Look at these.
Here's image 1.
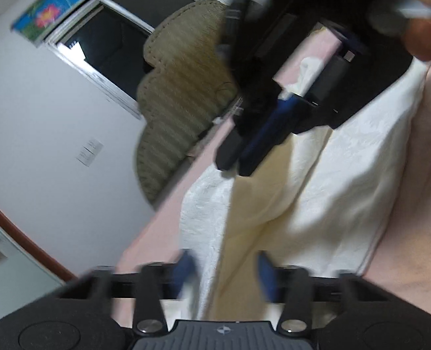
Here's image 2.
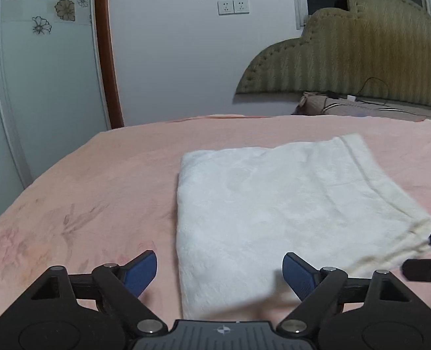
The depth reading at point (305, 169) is 0.9 ft.
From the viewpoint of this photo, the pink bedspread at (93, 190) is 1.1 ft away.
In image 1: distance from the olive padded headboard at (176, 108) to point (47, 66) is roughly 3.7 ft
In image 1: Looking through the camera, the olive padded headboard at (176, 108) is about 5.3 ft away.
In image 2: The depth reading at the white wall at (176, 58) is 4.7 ft.
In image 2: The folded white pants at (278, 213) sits 0.7 ft from the camera.
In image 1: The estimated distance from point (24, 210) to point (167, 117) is 4.2 ft.
